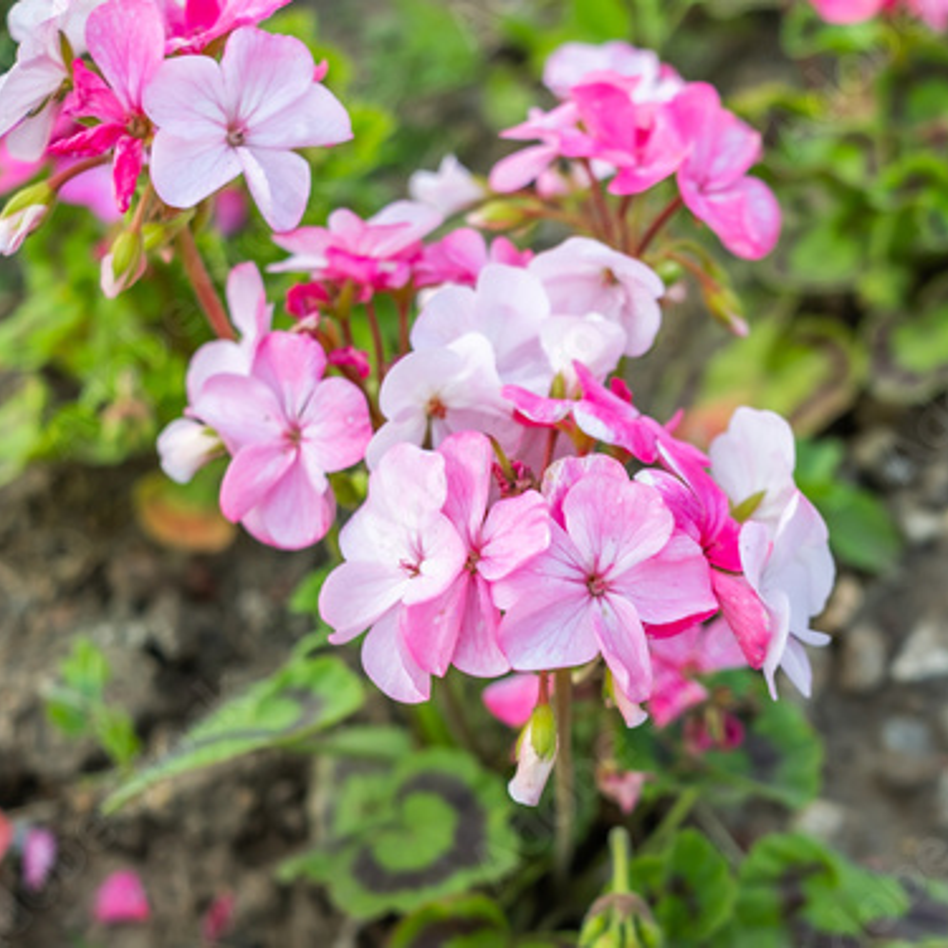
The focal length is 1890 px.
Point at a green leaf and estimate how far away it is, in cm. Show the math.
Pixel: (256, 721)
Edges: (102, 807), (352, 673)
Size in pixels = sqrt((352 - 102)^2 + (807 - 673)^2) = 284 px
Real size: about 5.6 cm
Distance = focal length * real size / size in pixels = 1890 * 5.6 / 284 = 37.3 cm
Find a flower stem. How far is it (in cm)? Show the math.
Pixel: (565, 772)
Edges: (559, 881), (565, 668)
Size in pixels = sqrt((565 - 559)^2 + (881 - 668)^2) = 213 px
Real size: about 3.9 cm
Distance = focal length * real size / size in pixels = 1890 * 3.9 / 213 = 34.6 cm
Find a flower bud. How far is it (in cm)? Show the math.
Pixel: (534, 757)
Edges: (524, 805), (547, 704)
Size in pixels = sqrt((547 - 524)^2 + (805 - 704)^2) = 104 px
Real size: about 1.6 cm
Distance = focal length * real size / size in pixels = 1890 * 1.6 / 104 = 29.1 cm
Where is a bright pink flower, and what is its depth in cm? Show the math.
Pixel: (395, 567)
Edges: (377, 686), (413, 446)
Size in pixels = sqrt((413 - 377)^2 + (686 - 446)^2) = 243 px
Real size: about 3.8 cm
Distance = focal length * real size / size in pixels = 1890 * 3.8 / 243 = 29.6 cm
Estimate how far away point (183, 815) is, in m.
0.453
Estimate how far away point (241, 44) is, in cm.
29.7
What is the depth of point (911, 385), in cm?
53.7
